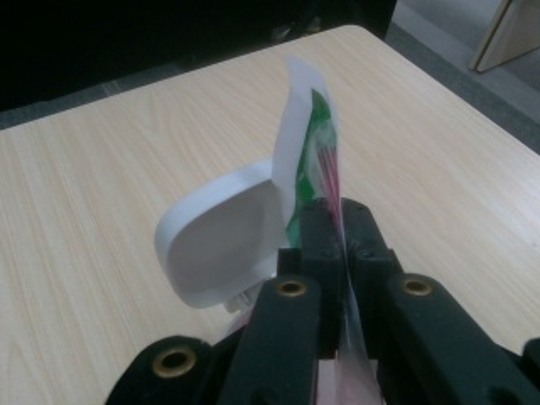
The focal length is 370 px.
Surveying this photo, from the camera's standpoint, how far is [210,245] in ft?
0.51

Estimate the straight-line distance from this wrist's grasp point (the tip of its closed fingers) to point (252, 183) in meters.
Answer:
0.04

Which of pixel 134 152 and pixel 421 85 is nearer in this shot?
pixel 134 152

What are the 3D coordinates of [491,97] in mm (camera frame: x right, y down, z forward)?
(916, -436, 1444)

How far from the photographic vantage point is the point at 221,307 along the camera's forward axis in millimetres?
296

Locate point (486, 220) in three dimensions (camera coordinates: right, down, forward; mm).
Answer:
(215, 18, 347)

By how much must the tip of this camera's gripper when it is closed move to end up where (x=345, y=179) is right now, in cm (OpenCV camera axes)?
(6.1, -3.0, 26.3)

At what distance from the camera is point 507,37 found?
1.44 metres

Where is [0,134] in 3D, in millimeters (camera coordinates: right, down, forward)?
(-285, -73, 408)

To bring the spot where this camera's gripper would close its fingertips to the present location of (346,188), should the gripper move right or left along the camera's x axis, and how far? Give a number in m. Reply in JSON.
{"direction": "right", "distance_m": 0.061}

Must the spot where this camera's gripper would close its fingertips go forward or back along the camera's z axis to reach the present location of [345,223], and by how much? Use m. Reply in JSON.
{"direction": "back", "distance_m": 0.018}

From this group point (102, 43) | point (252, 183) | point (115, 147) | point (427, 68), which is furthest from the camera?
point (427, 68)

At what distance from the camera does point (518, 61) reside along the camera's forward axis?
1.59m

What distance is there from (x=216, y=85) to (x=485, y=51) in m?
1.46

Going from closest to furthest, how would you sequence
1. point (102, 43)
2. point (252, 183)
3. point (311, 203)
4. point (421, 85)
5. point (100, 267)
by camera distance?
point (311, 203), point (252, 183), point (100, 267), point (421, 85), point (102, 43)

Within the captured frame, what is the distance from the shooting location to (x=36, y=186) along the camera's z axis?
0.37 metres

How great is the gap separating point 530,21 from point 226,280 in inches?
72.88

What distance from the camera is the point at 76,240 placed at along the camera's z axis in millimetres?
333

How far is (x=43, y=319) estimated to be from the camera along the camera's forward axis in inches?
11.48

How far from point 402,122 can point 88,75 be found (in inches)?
22.08

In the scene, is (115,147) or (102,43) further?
(102,43)

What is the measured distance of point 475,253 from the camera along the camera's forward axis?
324mm

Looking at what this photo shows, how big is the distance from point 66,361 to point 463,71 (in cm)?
175.1

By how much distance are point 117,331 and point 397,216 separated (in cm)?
26.1

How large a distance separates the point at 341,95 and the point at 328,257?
16.15 inches

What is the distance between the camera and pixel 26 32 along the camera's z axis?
0.58 meters
